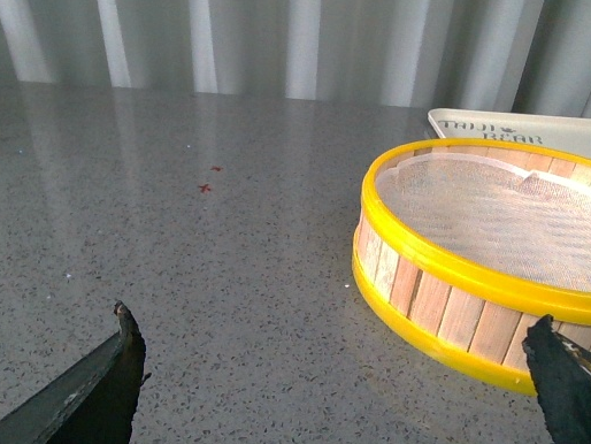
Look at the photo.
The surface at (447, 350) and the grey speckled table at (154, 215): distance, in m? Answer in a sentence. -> The segment joining the surface at (447, 350) and the grey speckled table at (154, 215) has a length of 0.258 m.
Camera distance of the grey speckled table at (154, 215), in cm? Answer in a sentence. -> From the lens, the grey speckled table at (154, 215) is about 39.0 cm away.
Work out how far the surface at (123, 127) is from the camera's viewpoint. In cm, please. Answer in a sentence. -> From where the picture was taken, the surface at (123, 127) is about 59.3 cm away.
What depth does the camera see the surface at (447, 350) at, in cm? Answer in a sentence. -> The estimated depth of the surface at (447, 350) from the camera is 25.1 cm.
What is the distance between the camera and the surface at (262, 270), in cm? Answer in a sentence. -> The range from the camera to the surface at (262, 270) is 32.6 cm.
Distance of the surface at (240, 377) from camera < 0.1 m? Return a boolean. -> False
